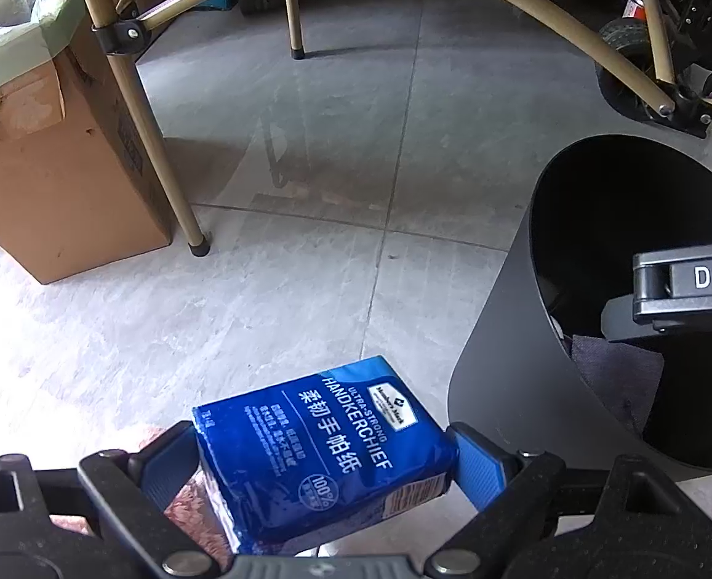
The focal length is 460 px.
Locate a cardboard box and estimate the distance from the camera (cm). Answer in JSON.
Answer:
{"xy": [38, 151], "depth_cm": 35.0}

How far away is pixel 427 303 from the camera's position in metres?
0.511

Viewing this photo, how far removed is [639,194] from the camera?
11.74 inches

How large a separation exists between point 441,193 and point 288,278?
9.02 inches

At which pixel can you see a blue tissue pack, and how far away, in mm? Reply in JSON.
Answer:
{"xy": [327, 450], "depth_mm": 124}

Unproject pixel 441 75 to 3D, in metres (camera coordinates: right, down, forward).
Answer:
(0.149, -0.363, 0.713)

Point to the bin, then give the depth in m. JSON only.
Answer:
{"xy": [518, 324], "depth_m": 0.229}

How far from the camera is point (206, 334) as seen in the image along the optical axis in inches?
19.42

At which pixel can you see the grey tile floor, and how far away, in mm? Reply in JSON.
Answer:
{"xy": [296, 201], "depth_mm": 580}

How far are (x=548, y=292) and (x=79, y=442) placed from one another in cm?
53.5

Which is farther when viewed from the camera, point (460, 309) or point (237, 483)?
point (460, 309)

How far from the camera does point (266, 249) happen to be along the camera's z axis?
1.791ft

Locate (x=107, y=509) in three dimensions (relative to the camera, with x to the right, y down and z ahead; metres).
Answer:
(-0.044, 0.039, 0.067)

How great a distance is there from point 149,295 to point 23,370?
201 millimetres

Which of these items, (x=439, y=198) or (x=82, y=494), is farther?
(x=439, y=198)

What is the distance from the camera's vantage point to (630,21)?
58.5cm

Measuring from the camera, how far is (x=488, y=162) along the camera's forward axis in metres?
0.615

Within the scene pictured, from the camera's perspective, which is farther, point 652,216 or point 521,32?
point 521,32

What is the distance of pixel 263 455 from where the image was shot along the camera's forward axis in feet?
0.389

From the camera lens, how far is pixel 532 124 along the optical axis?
2.162ft

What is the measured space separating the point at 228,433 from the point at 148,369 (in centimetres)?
40.3
